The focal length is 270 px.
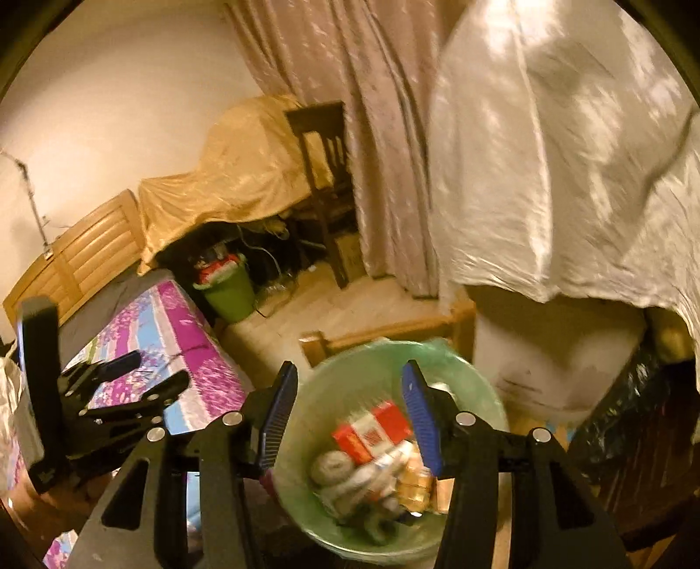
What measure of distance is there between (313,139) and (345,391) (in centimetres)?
119.2

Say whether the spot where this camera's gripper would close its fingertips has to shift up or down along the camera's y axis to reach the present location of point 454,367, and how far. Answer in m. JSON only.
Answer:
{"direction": "down", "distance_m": 0.044}

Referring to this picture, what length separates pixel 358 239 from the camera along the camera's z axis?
1.399 m

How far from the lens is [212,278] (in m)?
1.258

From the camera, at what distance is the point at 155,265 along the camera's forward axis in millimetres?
1161

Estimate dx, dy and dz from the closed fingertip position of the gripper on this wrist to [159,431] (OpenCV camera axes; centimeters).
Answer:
(-7.0, 1.2, -5.9)

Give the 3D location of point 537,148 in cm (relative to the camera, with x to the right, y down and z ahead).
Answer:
(22.1, -17.5, 22.1)

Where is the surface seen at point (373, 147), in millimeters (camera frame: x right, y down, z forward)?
(112, -681, 1078)

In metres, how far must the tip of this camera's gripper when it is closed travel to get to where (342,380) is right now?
0.217

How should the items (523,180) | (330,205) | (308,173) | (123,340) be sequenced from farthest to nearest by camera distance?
(330,205) > (308,173) > (123,340) > (523,180)

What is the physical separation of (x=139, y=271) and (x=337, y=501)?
5.065ft

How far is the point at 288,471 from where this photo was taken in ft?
0.791

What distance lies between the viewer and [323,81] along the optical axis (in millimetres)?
1170

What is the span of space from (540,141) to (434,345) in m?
0.278

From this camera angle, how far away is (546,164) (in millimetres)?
217

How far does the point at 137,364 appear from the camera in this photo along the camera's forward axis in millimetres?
208

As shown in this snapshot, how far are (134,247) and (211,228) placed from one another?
0.738 meters

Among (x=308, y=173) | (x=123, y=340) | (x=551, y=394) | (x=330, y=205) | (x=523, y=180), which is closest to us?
(x=523, y=180)

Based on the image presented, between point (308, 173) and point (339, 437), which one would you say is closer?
point (339, 437)

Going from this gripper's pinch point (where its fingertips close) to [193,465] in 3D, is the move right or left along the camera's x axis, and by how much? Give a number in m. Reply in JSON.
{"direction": "left", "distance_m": 0.054}

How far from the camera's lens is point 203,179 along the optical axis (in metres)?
1.396

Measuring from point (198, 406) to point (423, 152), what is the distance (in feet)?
3.591

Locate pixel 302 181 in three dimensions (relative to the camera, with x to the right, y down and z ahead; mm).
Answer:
(-244, -616, 1316)

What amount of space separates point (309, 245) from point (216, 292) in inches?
24.98

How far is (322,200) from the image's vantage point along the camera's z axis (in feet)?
4.226

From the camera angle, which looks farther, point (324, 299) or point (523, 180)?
point (324, 299)

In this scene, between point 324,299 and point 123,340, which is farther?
point 324,299
